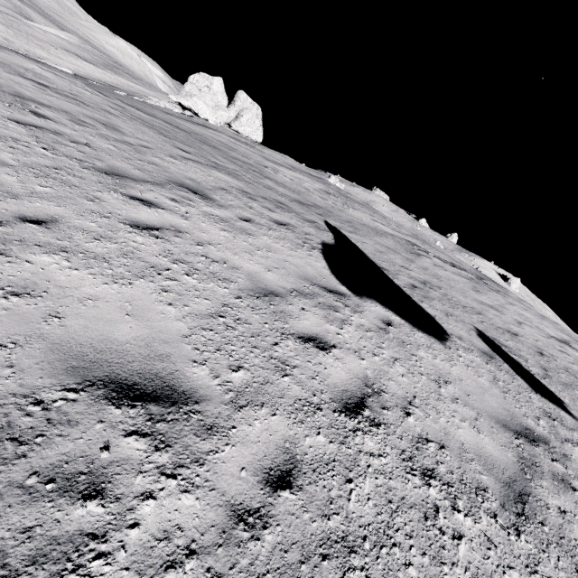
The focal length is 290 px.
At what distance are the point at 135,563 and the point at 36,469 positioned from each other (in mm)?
821

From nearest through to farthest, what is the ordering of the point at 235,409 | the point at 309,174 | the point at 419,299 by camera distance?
the point at 235,409
the point at 419,299
the point at 309,174

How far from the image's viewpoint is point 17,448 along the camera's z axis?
1.81m

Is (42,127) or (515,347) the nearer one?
(42,127)

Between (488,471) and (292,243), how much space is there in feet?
18.3

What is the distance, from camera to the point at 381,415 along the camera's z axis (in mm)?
3533

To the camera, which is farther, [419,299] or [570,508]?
[419,299]

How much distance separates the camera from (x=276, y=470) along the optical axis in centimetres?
241

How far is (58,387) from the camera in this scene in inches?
86.2

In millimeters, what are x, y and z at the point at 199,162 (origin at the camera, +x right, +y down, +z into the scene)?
(-3071, -4336, 9875)

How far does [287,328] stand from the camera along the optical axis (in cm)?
416

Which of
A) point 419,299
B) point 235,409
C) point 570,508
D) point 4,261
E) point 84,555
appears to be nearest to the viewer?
point 84,555

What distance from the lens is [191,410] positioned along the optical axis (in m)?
2.50

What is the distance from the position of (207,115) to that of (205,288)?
40.8 meters

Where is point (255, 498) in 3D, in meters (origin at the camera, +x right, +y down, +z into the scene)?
(-0.25, 1.57, 2.16)

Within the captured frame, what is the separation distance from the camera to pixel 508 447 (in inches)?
165

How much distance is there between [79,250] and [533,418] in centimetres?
780

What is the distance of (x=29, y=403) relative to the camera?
203 cm

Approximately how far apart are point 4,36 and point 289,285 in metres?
52.3

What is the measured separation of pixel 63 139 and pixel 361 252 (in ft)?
27.9

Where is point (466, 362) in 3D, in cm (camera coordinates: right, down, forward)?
(371, 154, 604)

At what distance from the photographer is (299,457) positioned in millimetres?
2598

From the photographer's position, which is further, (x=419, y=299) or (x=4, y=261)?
(x=419, y=299)
